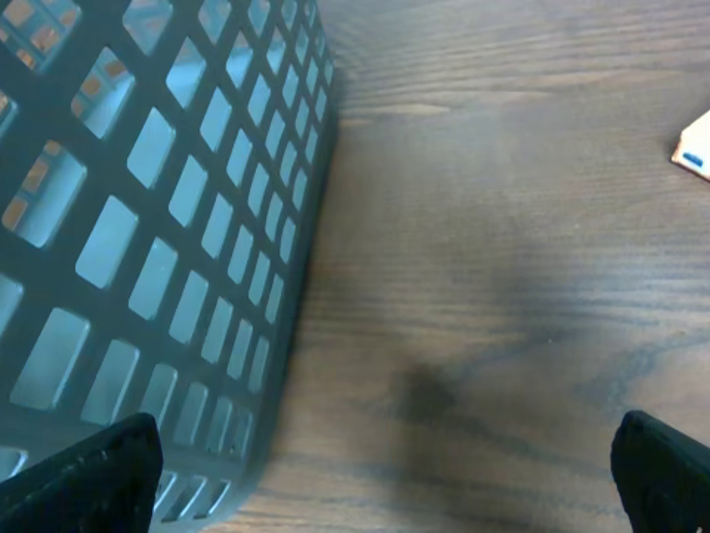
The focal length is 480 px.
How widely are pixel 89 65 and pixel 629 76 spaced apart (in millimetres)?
329

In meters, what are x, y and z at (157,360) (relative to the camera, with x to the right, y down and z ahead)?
(-0.063, 0.030, 0.158)

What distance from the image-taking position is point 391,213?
317 mm

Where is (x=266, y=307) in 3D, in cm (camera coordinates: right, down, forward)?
(-4.3, 2.0, 23.9)

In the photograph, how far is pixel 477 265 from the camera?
0.28 metres

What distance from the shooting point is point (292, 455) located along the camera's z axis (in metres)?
0.26

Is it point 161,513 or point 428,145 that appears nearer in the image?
point 161,513

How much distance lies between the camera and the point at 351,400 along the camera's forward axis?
0.865ft

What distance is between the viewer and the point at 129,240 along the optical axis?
14.7cm

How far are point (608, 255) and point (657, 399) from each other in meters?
0.08

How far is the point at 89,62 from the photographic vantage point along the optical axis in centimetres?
13.0

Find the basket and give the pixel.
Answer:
[104,222]

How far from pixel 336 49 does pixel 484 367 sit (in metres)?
0.31

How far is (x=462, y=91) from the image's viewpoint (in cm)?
35.5

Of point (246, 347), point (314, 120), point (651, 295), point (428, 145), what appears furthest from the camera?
point (428, 145)

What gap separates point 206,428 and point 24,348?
0.09 meters

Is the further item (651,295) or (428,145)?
(428,145)

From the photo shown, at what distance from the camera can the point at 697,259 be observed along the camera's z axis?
0.24m
